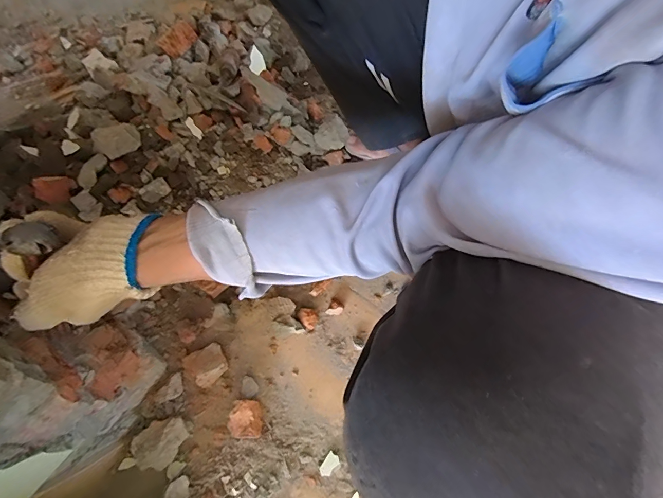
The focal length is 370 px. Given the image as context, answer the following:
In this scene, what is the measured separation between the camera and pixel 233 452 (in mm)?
448

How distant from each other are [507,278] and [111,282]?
256mm

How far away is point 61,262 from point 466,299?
26.9 centimetres

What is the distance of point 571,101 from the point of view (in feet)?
0.492

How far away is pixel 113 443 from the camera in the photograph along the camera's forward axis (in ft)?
1.416

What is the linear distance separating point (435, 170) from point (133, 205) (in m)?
0.458

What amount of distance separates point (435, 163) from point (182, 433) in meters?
0.423

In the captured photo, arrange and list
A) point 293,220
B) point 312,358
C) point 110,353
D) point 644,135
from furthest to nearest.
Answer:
point 312,358
point 110,353
point 293,220
point 644,135

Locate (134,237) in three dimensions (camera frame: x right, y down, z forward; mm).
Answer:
(-144, -8, 270)

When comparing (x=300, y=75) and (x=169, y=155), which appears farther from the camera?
(x=300, y=75)

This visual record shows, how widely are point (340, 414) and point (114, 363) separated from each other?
275 mm

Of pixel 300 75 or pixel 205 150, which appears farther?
pixel 300 75

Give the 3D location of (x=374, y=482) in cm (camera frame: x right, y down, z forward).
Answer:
(1.6, 8.5, 13.3)

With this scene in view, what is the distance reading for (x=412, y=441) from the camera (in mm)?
121

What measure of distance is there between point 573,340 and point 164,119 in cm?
60.9

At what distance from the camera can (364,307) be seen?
52.7 centimetres

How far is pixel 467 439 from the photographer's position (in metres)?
0.115

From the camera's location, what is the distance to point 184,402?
0.474 m

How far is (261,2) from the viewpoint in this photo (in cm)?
82.1

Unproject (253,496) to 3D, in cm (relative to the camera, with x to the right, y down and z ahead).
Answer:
(-9.0, 28.7, 42.8)

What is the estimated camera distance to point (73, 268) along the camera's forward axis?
0.259 m

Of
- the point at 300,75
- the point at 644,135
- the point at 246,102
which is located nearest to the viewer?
the point at 644,135

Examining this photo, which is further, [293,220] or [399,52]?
[399,52]
